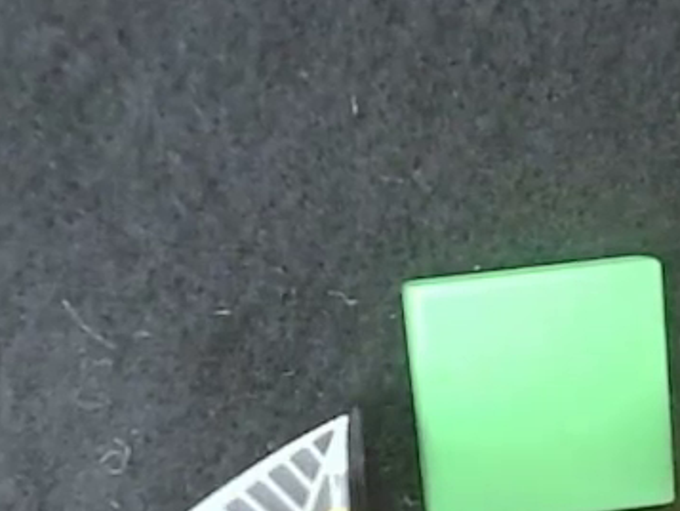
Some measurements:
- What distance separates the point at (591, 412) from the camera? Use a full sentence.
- The camera's distance to the point at (591, 412) comes out to 12.3 cm.
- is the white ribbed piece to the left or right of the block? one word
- Left
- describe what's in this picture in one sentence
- A bright green block sits on a dark, fuzzy, lint-speckled surface, with the tip of a white ribbed gripper finger poking in at the bottom edge.
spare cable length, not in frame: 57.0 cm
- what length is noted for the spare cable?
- The spare cable is noted as 57.0 cm long.
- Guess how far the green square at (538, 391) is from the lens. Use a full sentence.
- In this image, the depth of the green square at (538, 391) is roughly 12.3 cm.
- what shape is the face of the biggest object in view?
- It's roughly square with slightly rounded corners.
